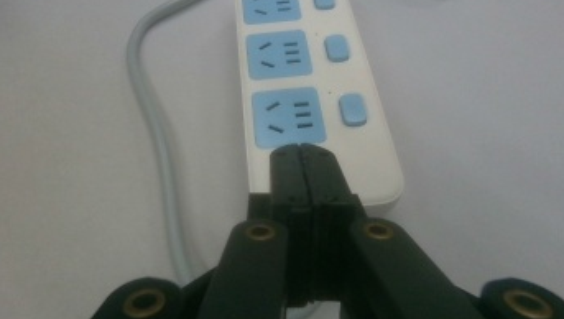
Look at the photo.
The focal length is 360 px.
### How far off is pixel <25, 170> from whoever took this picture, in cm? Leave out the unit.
19.6

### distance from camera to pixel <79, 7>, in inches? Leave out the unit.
10.1

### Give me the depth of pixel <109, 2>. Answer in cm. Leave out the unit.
25.8

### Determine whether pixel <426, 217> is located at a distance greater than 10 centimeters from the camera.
yes

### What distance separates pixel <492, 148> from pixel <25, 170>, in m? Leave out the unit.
0.264

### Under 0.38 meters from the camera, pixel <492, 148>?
yes

